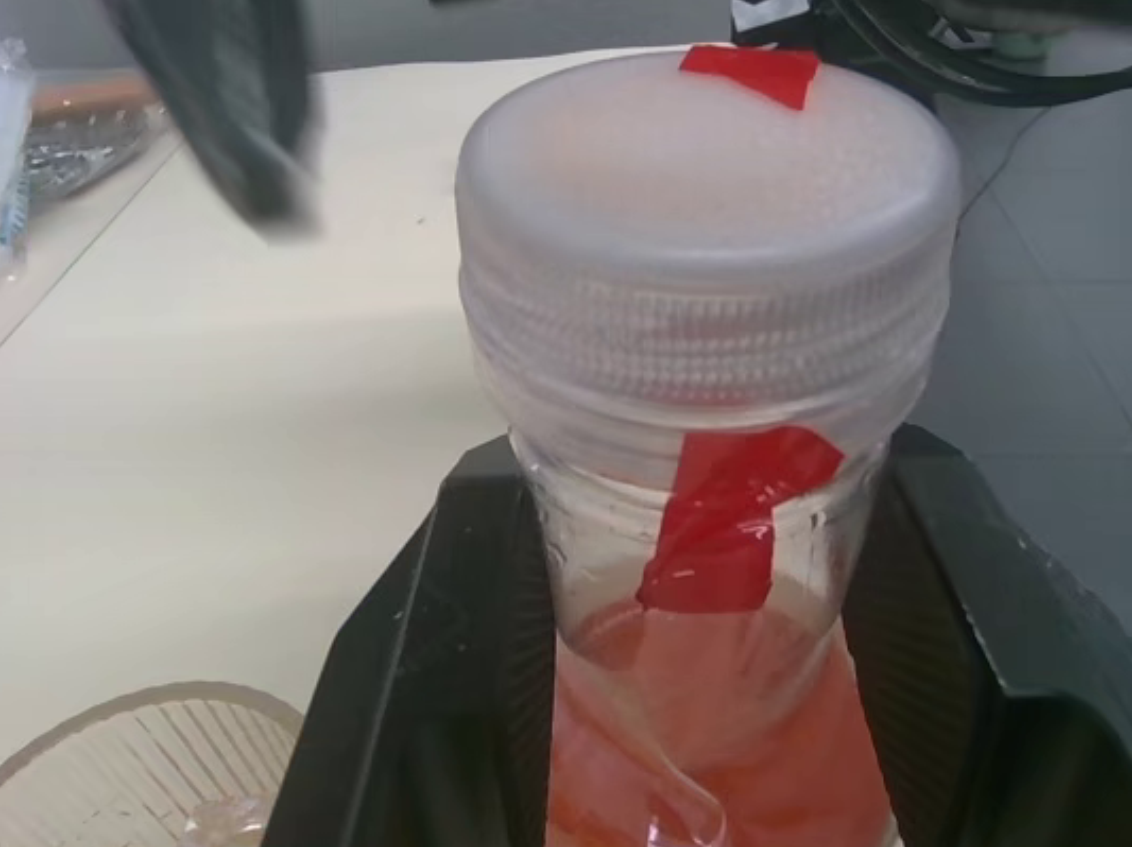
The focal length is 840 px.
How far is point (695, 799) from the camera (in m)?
0.086
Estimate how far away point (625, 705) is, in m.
0.081
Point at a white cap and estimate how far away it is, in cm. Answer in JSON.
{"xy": [640, 253], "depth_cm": 5.3}
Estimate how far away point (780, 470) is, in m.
0.059
